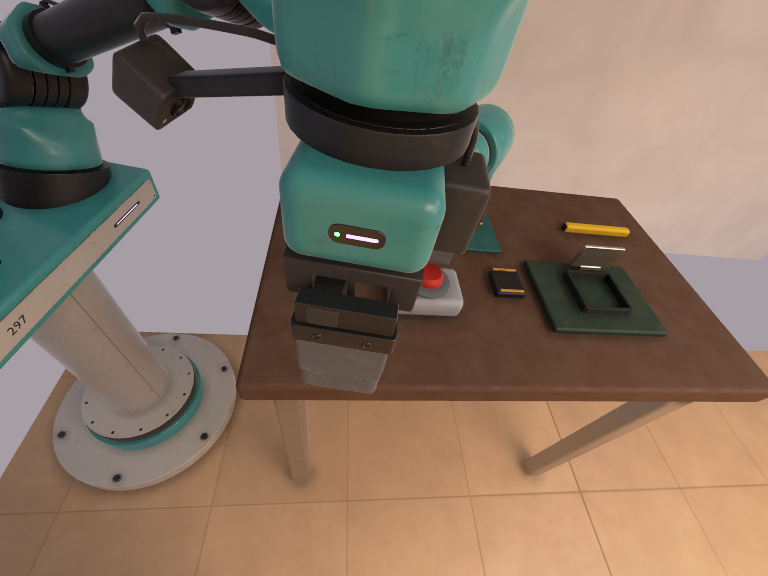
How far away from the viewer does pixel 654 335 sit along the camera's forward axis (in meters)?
0.652

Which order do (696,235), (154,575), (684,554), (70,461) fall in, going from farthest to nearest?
(696,235) → (684,554) → (70,461) → (154,575)

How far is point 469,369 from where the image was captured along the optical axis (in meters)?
0.553

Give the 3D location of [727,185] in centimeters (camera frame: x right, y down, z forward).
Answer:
(192.8, -57.5, 190.9)

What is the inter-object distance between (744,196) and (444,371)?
2545 mm

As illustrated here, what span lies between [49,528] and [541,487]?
153.8 cm

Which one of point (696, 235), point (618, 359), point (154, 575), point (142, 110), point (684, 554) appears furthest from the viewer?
point (696, 235)

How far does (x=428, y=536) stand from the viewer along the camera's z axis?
1.082 m

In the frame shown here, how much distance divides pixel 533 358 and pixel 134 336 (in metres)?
0.990

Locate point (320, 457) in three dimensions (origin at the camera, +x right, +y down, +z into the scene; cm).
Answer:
(-22.1, 59.0, 118.3)

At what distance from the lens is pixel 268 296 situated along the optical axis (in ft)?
1.931

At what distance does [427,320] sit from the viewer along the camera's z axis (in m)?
0.605

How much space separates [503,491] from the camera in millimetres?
1199

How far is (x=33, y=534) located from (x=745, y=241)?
3.767 m

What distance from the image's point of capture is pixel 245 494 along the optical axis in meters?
1.083

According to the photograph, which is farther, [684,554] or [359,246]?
[684,554]

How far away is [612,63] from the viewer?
1407 mm

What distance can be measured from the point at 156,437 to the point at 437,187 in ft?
4.273

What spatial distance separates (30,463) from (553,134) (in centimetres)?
236.4

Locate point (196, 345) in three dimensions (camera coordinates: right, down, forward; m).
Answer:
(-0.736, 0.226, 1.335)

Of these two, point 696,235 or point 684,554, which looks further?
point 696,235

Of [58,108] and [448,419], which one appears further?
[448,419]

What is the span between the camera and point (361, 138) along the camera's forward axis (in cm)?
10.1
